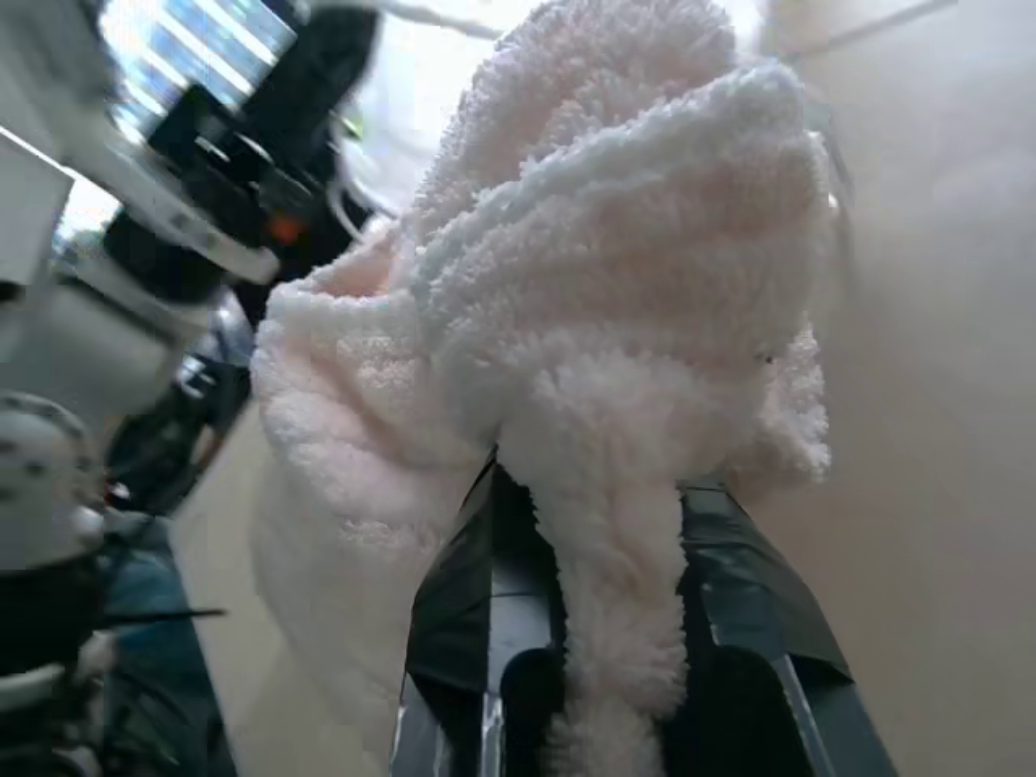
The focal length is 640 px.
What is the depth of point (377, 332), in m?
0.105
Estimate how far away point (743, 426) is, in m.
0.063
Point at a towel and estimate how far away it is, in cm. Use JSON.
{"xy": [580, 303], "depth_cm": 6.2}
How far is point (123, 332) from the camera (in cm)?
21.5
